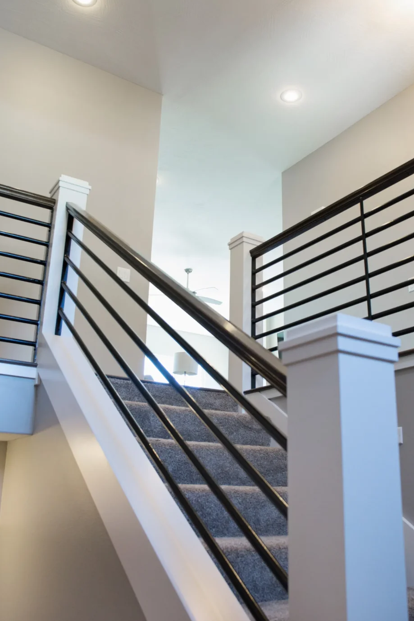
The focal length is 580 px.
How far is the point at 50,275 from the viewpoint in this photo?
270 cm

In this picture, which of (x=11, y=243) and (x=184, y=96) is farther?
(x=184, y=96)

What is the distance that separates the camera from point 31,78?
447 cm

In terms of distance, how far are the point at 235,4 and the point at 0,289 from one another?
255cm

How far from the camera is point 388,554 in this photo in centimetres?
87

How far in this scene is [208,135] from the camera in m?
5.57

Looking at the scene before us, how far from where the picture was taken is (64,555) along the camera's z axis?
1904mm

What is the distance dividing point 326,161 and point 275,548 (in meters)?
4.30

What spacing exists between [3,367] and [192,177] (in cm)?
427

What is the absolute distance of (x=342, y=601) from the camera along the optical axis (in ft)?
2.72

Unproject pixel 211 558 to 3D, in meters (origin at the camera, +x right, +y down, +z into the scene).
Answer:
(0.01, 0.65, 1.55)

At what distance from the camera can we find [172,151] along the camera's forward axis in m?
5.88

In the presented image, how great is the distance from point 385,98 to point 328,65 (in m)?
0.68

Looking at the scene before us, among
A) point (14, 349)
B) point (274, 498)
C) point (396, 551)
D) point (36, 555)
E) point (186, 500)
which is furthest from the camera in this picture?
point (14, 349)

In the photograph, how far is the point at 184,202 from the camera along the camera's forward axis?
274 inches

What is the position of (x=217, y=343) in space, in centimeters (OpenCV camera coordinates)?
(24, 71, 1274)

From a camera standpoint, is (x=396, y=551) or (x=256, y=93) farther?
(x=256, y=93)

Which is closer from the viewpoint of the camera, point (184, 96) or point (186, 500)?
point (186, 500)

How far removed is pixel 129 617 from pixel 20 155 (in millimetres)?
3626

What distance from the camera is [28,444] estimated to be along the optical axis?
2.53 metres

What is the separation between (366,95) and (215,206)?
2.60 metres

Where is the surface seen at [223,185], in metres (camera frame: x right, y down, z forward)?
(0.18, -1.40, 6.48)

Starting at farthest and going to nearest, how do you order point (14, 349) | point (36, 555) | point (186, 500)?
point (14, 349)
point (36, 555)
point (186, 500)
